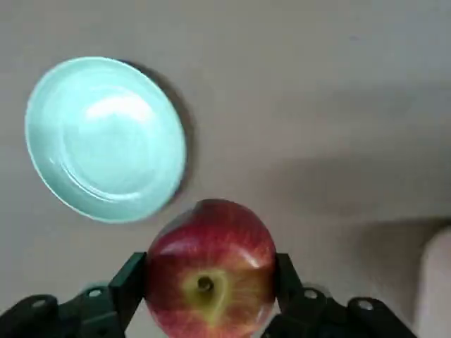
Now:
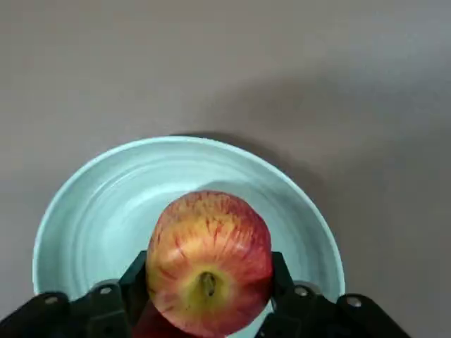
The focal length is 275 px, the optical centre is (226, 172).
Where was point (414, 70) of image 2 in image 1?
[247, 49]
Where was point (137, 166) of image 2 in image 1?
[90, 74]
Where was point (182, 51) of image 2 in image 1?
[125, 13]
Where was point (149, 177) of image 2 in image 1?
[97, 82]
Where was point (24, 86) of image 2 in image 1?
[32, 14]
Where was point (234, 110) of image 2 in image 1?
[149, 53]
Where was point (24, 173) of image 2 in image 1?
[27, 68]
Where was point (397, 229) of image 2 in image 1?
[229, 139]
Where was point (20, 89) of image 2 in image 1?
[30, 15]
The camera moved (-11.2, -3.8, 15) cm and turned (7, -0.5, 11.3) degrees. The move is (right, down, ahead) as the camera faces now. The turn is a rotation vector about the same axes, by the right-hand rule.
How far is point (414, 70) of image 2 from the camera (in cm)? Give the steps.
Same point in image 1: (247, 49)
Lens distortion: small
Corrected for the turn = (247, 49) rotated by (-7, 0.5, -11.3) degrees = (228, 85)
Shift in x = 228 - 414 = -186 px
Pixels from centre = 228 - 226 = 2 px
Depth = (focal length * move right - pixels from centre * move ahead) / shift = (275 * (-11.2) - 2 * 15) / (-186) = (-3080 - 30) / (-186) = -3110 / (-186) = 16.7 cm
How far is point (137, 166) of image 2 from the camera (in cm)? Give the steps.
Same point in image 1: (90, 74)
Lens distortion: small
Corrected for the turn = (90, 74) rotated by (-7, 0.5, -11.3) degrees = (84, 138)
Shift in x = 84 - 137 = -53 px
Pixels from centre = 84 - 226 = -142 px
Depth = (focal length * move right - pixels from centre * move ahead) / shift = (275 * (-11.2) - (-142) * 15) / (-53) = (-3080 - (-2130)) / (-53) = -950 / (-53) = 17.9 cm
